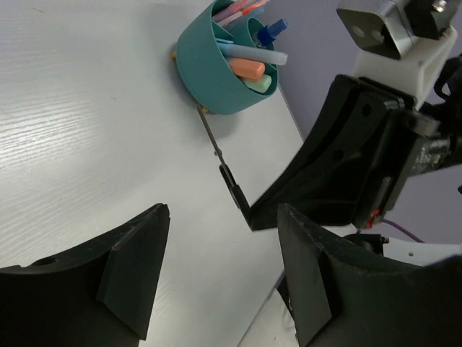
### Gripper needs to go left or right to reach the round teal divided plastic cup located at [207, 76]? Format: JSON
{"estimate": "left"}

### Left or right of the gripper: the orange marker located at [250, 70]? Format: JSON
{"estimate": "right"}

